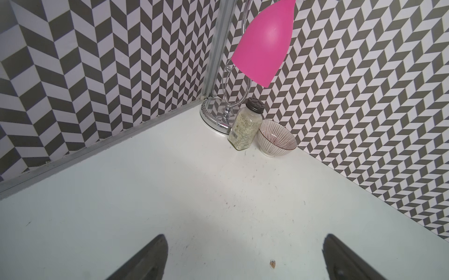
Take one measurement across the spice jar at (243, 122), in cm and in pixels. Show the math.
Actual size ≈ 5.6 cm
Opposite edges: (235, 118), (257, 129)
Size in the image = √((257 - 235)² + (129 - 118)²) = 25 px
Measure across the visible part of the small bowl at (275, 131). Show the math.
Actual size ≈ 10.8 cm
Opposite edges: (257, 132), (293, 149)
Size in the image = √((293 - 257)² + (149 - 132)²) = 40 px
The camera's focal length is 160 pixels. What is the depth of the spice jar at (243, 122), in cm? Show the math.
Depth = focal length × actual size / size in the image = 160 × 5.6 / 25 = 35.8 cm
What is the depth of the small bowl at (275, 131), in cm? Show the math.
Depth = focal length × actual size / size in the image = 160 × 10.8 / 40 = 43.2 cm
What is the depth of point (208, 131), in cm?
40.4
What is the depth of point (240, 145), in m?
0.387
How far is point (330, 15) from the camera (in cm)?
38.0
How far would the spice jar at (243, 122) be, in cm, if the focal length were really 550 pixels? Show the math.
Depth = focal length × actual size / size in the image = 550 × 5.6 / 25 = 123.2 cm
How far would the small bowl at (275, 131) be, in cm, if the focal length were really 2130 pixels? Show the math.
Depth = focal length × actual size / size in the image = 2130 × 10.8 / 40 = 575.1 cm
